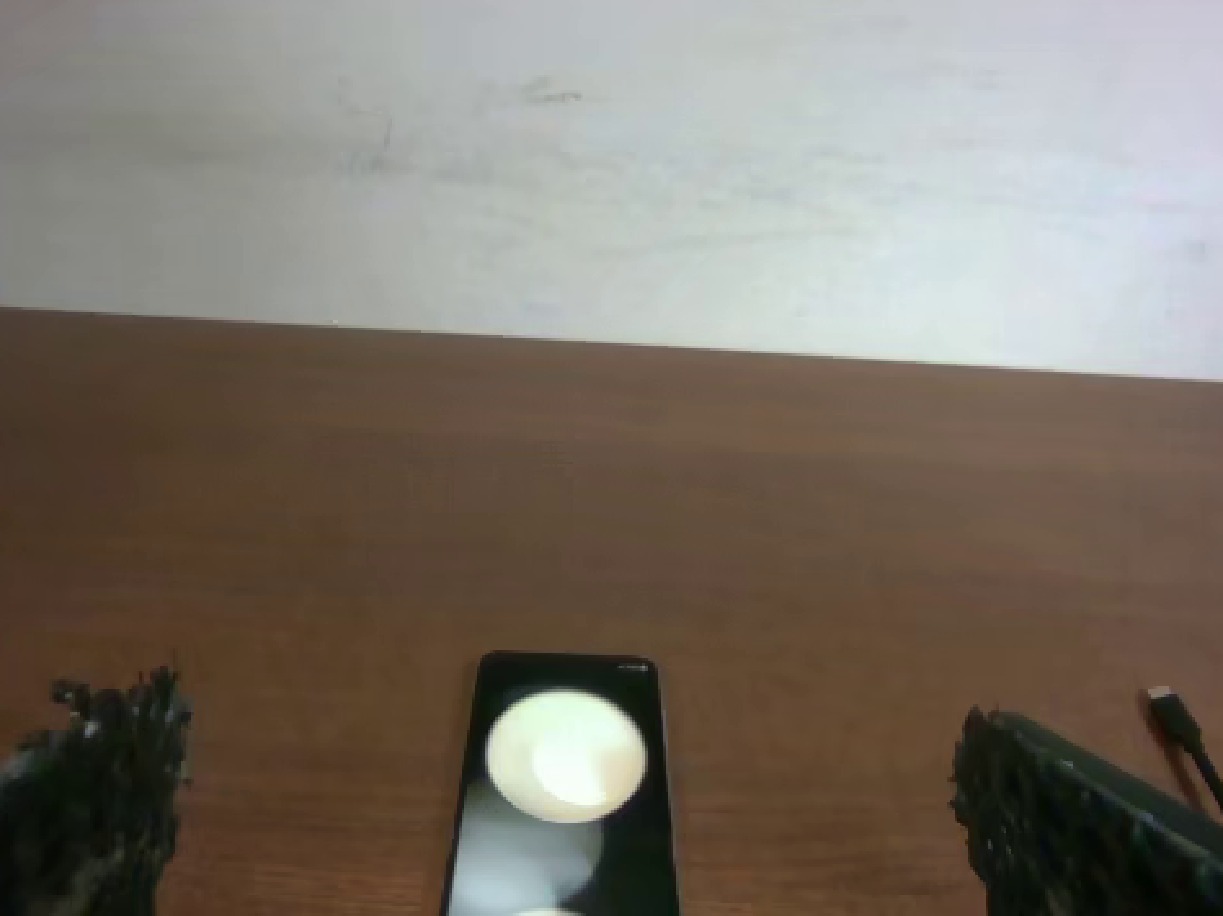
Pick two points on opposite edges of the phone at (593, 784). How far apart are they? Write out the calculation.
Actual size ~ 7.2 cm
Endpoints: (460, 784), (666, 784)
Size in pixels = 666 - 460 = 206 px
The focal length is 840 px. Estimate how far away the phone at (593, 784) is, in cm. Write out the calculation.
Depth = focal length * actual size / size in pixels = 840 * 7.2 / 206 = 29.4 cm
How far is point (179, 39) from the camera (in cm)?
54.0
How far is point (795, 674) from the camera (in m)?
0.346
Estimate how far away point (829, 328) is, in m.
0.620
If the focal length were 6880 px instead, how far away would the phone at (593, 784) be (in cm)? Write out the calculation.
Depth = focal length * actual size / size in pixels = 6880 * 7.2 / 206 = 240.5 cm
